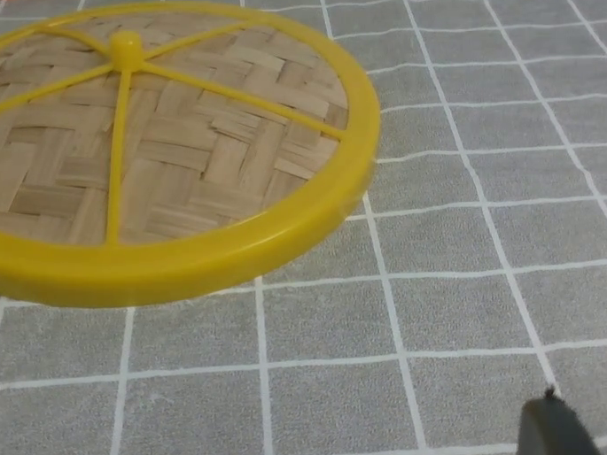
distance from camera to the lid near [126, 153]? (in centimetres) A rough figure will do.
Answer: 33
